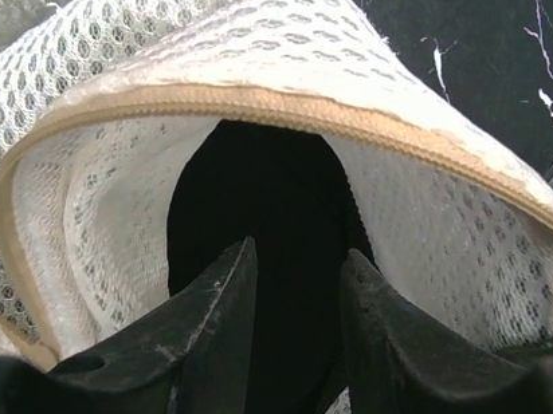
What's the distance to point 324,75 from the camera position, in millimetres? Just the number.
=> 79
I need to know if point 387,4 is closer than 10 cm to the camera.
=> No.
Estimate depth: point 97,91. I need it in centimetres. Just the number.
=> 9.2
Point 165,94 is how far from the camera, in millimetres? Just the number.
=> 83
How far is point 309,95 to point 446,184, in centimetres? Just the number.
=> 5.0
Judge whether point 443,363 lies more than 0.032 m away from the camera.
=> Yes.
